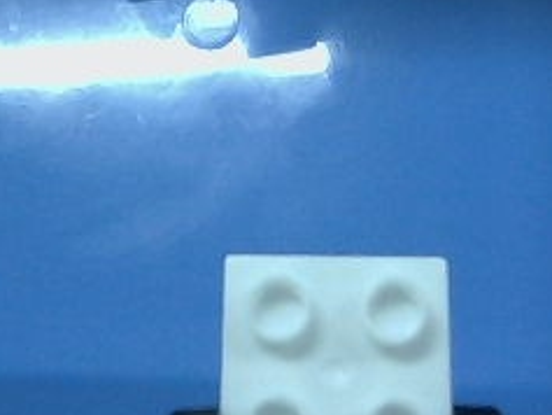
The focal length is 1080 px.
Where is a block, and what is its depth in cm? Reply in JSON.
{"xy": [334, 388], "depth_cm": 14.7}
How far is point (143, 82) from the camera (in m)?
0.292
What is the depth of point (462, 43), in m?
0.286
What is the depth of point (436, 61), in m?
0.285
